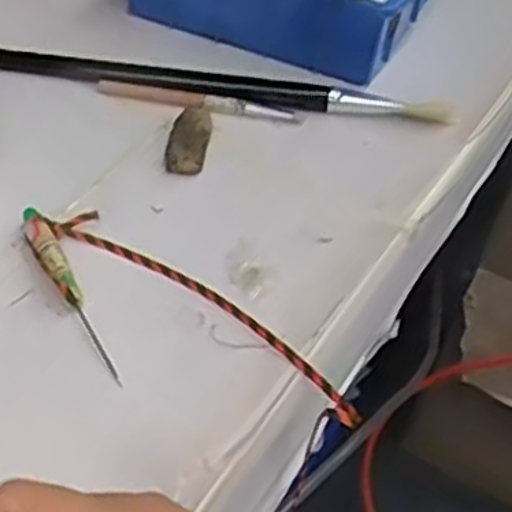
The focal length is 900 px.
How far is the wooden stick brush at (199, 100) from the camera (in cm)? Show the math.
Opposite edges: (97, 86), (302, 118)
Actual size across the view ~ 12.8 cm
Size in pixels = sqrt((302 - 97)**2 + (118 - 86)**2) = 207 px
Distance = focal length * actual size / size in pixels = 900 * 12.8 / 207 = 55.7 cm
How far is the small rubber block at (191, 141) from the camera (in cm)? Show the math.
Opposite edges: (197, 106), (179, 175)
Actual size across the view ~ 4.2 cm
Size in pixels = sqrt((197 - 179)**2 + (175 - 106)**2) = 71 px
Distance = focal length * actual size / size in pixels = 900 * 4.2 / 71 = 53.2 cm
